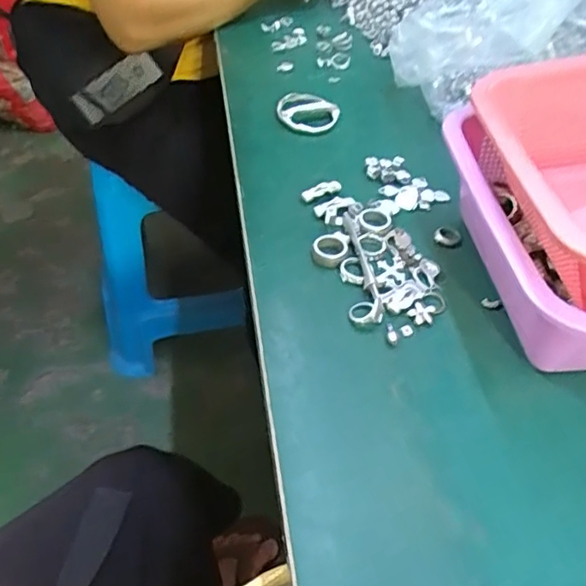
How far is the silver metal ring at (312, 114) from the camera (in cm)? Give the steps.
Edge pixels: (276, 108), (339, 118)
Physical span ~ 6.4 cm
Apparent span = sqrt((339 - 276)**2 + (118 - 108)**2) = 64 px
Focal length ~ 560 px
Depth = focal length * physical span / apparent span = 560 * 6.4 / 64 = 56.0 cm
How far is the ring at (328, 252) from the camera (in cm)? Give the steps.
Edge pixels: (311, 250), (349, 250)
Physical span ~ 2.8 cm
Apparent span = 349 - 311 = 38 px
Depth = focal length * physical span / apparent span = 560 * 2.8 / 38 = 41.3 cm
